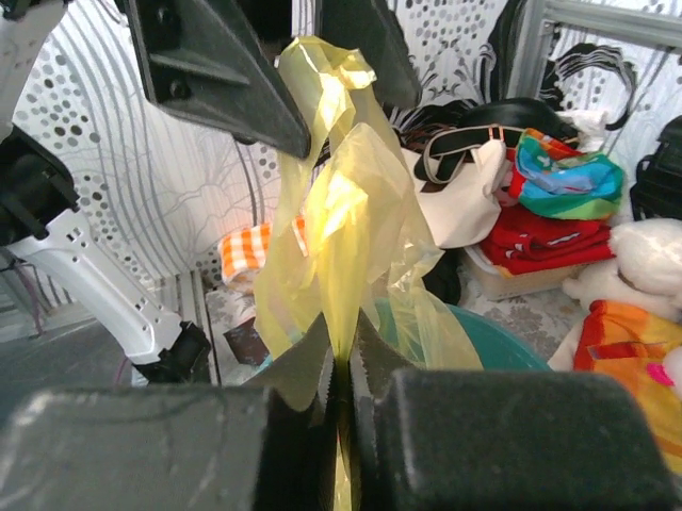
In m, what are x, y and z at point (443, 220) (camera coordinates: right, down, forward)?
(0.172, -0.069, 0.706)

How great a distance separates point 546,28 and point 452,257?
469 mm

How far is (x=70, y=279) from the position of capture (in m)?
0.418

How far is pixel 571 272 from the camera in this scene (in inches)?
27.59

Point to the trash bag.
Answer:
(330, 201)

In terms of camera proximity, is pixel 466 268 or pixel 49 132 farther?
pixel 466 268

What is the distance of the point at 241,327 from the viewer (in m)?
0.675

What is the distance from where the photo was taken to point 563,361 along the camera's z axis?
0.591m

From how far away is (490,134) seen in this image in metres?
0.721

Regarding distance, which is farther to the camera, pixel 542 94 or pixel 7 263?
pixel 542 94

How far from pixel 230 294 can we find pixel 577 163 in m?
0.681

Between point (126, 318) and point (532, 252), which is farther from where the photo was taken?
point (532, 252)

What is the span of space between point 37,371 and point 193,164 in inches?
16.95

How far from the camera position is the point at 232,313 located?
756 mm

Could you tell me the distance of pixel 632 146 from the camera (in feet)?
2.264

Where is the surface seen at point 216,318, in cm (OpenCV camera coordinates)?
(-22.8, 10.4, 75.0)

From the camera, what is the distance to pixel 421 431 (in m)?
0.037

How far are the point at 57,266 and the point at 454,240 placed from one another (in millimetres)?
546
